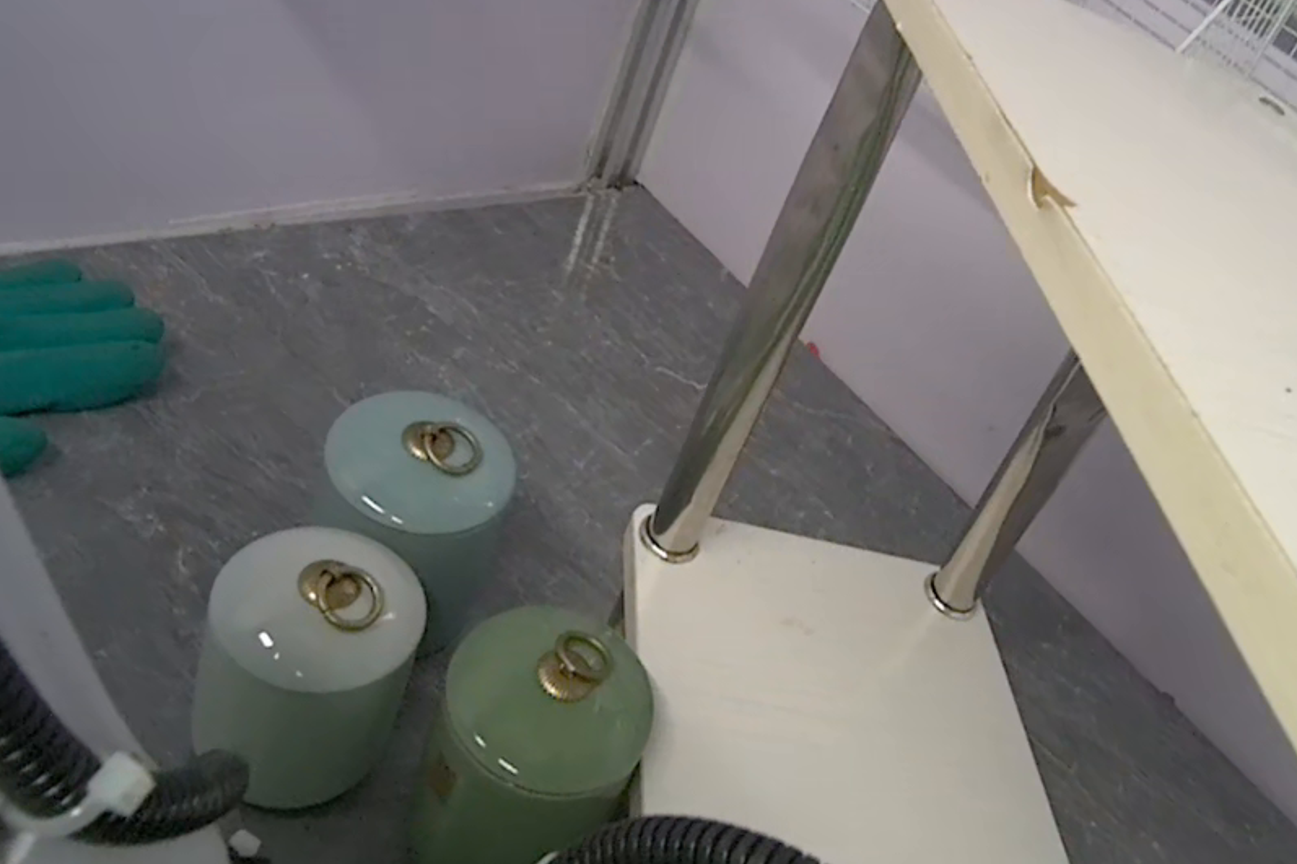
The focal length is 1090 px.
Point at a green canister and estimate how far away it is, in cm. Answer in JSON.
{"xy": [554, 698], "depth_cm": 41.4}
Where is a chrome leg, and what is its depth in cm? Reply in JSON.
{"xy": [877, 82], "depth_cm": 41.0}
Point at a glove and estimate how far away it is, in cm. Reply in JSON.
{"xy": [54, 340], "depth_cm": 52.1}
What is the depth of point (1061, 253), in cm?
23.9
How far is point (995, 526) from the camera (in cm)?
56.2
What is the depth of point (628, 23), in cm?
85.8
